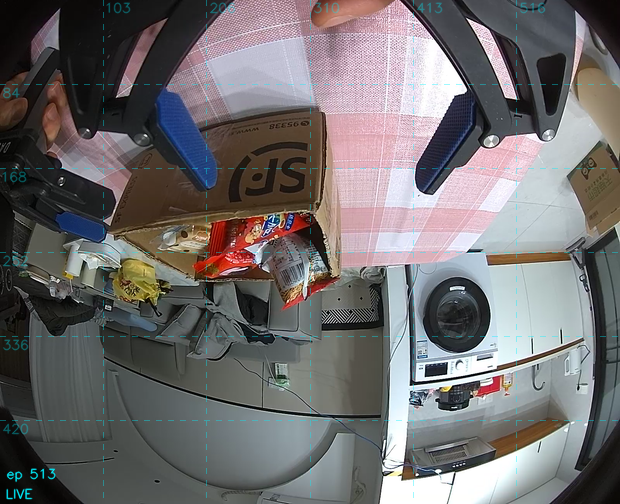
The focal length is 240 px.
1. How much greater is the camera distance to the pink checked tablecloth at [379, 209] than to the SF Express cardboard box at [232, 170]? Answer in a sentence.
The pink checked tablecloth at [379, 209] sits deeper in the scene than the SF Express cardboard box at [232, 170], by 0.23 metres.
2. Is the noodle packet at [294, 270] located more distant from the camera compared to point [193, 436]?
nope
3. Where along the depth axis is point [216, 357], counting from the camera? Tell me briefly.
The distance between the lens and point [216, 357] is 2.40 metres.
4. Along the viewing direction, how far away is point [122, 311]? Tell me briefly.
The scene depth at point [122, 311] is 2.24 metres.
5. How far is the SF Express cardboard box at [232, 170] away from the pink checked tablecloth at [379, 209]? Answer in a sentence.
From the SF Express cardboard box at [232, 170] to the pink checked tablecloth at [379, 209] it is 0.29 metres.
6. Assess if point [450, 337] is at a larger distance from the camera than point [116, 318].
nope
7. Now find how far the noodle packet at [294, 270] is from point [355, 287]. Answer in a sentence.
The real-world distance between point [355, 287] and the noodle packet at [294, 270] is approximately 2.51 metres.
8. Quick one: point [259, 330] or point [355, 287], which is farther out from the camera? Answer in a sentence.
Between point [355, 287] and point [259, 330], the greater distance from the camera belongs to point [355, 287].
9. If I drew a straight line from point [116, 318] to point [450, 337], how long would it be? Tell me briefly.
Point [116, 318] and point [450, 337] sit about 3.86 metres from each other.
